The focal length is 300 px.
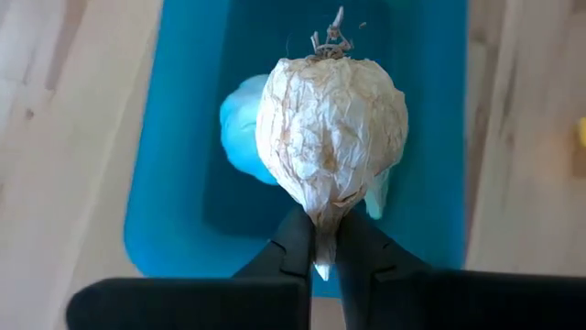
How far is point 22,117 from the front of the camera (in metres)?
0.175

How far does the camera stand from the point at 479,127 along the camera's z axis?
0.186m

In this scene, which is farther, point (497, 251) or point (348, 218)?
point (497, 251)

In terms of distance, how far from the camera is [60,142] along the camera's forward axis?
17.4cm

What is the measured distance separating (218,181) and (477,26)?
7.72 inches

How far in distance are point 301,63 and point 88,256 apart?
16.4 cm

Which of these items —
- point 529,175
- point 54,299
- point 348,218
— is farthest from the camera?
point 529,175

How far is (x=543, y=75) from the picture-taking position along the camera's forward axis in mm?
193

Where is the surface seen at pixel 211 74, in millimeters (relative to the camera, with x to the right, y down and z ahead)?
(-50, -56, 178)

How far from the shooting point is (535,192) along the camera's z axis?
0.183 metres

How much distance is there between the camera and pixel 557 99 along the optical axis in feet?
0.626

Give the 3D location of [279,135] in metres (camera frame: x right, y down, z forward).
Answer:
(-0.005, -0.010, 0.090)

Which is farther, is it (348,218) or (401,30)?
(401,30)

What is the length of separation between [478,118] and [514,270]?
95 mm

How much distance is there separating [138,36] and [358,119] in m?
0.167

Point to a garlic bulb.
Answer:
(331, 128)

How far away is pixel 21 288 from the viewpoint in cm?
16.4

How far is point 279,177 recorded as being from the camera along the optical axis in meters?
0.092
